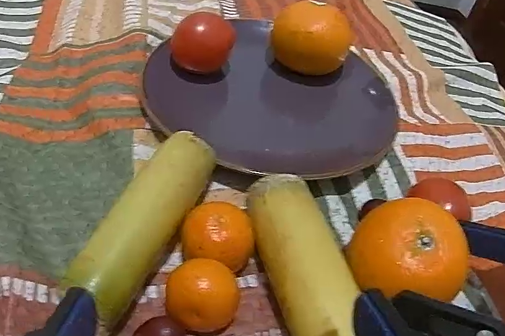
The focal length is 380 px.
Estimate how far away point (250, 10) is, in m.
0.355
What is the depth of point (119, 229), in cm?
16.7
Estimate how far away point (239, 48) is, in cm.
31.2
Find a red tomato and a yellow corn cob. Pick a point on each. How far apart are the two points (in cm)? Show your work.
Red tomato: at (201, 41), depth: about 26.1 cm
Yellow corn cob: at (311, 282), depth: about 15.8 cm
Gap across the image: about 15.7 cm
Depth gap = 26.1 - 15.8 = 10.3 cm
Straight-line distance = sqrt(gap across the image^2 + depth gap^2) = sqrt(15.7^2 + 10.3^2) = 18.8 cm
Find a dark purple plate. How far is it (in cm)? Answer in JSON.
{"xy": [267, 120], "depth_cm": 26.5}
